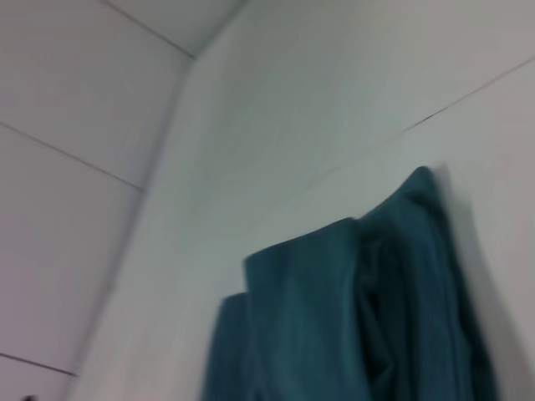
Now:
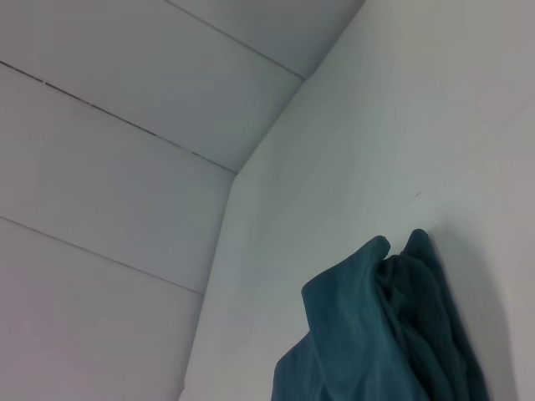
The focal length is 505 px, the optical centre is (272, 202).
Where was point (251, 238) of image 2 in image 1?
[204, 137]
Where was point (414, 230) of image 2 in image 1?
[416, 169]
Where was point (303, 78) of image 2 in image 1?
out of view
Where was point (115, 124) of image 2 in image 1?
out of view
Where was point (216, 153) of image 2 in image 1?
[172, 29]
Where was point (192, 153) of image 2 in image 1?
[144, 25]
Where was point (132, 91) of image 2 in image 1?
out of view
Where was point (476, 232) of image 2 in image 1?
[504, 185]
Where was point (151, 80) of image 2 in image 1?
out of view
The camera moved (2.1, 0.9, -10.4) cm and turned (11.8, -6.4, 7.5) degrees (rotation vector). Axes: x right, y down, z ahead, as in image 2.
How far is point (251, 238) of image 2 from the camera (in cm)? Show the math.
Same point in image 1: (204, 137)
Lens distortion: small
Without the rotation = (204, 137) rotated by (-11.8, 6.4, -7.5) degrees = (260, 247)
Shift in x = 260 − 251 = 9 px, too small to triangulate
Estimated depth ≈ 100.1 cm
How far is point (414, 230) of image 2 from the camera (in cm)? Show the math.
Same point in image 1: (416, 169)
Lens distortion: small
Without the rotation = (416, 169) rotated by (-11.8, 6.4, -7.5) degrees = (481, 251)
Shift in x = 481 − 414 = 67 px
Pixels from centre = 481 − 272 = 209 px
Depth = (focal length × move right − pixels from centre × move ahead) / shift = (505 × 2.1 − 209 × (-10.4)) / 67 = (1060.5 − (-2173.6)) / 67 = 3234.1 / 67 = 48.3 cm
